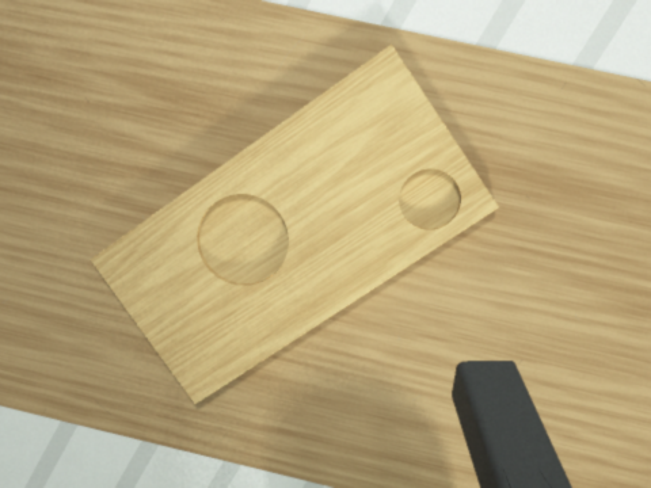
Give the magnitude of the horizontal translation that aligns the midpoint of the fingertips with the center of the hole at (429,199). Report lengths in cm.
6
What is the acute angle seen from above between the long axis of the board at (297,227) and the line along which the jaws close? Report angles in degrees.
35
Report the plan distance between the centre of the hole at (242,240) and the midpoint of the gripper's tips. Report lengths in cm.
3
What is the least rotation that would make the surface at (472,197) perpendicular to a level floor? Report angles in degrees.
90
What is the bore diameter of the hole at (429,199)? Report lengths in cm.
3
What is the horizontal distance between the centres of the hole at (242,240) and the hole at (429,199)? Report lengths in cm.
9
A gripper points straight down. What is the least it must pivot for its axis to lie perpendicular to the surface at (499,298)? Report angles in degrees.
0
